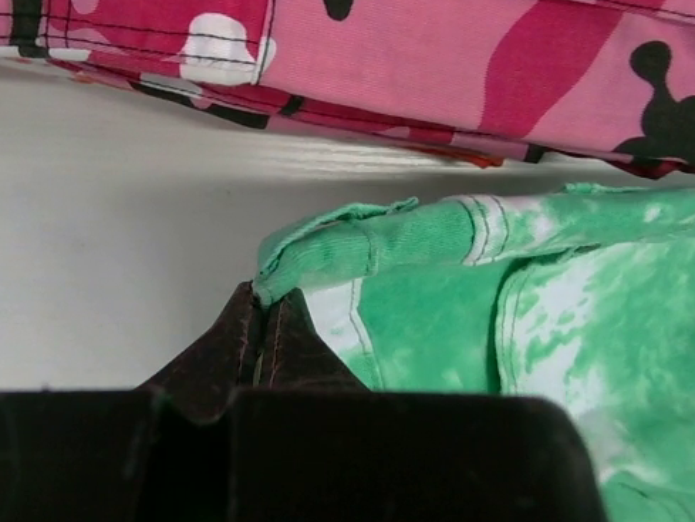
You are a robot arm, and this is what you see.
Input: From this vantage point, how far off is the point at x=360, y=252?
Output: 15.3 centimetres.
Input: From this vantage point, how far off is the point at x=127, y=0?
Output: 15.5 centimetres.
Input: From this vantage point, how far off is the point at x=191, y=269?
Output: 24.8 centimetres.
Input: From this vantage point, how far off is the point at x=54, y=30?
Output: 15.0 centimetres.
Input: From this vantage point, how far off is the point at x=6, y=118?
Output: 22.2 centimetres.
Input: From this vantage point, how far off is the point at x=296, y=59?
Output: 16.5 centimetres.
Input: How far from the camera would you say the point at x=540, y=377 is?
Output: 27.5 centimetres.
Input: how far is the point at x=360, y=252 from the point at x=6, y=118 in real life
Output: 17.4 centimetres.
